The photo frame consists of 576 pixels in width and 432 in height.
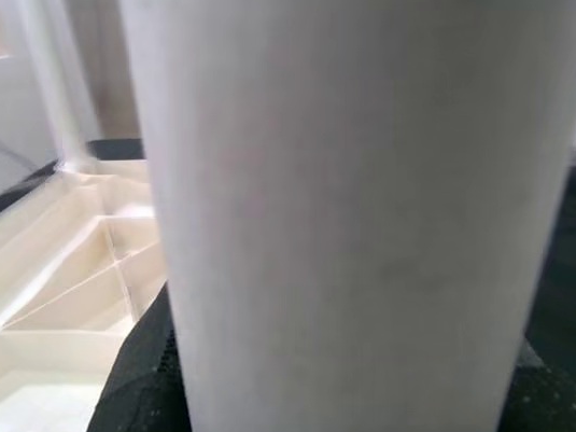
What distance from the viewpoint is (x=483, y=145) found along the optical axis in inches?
1.74

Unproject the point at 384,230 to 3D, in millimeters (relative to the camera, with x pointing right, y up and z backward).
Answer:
(10, -1, -47)

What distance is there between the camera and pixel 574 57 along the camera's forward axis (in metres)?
0.04

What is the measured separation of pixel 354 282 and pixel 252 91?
0.078 feet

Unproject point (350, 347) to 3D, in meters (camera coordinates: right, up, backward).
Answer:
(0.007, -0.016, -0.054)

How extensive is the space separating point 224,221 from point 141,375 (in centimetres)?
3.1

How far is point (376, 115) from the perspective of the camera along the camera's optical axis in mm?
42

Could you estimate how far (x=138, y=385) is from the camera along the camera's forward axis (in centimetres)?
6.4

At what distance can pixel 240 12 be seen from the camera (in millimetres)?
41

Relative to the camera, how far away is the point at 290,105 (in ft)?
0.14

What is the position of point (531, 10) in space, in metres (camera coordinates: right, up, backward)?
(0.022, 0.019, -0.040)

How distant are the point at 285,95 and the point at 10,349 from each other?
30.3 cm

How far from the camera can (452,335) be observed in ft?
0.18

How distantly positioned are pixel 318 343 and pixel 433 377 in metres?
0.02

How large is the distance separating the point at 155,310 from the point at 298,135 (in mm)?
48

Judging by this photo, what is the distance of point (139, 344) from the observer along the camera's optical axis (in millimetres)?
70

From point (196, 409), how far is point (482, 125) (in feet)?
0.17

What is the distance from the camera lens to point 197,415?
0.06 metres
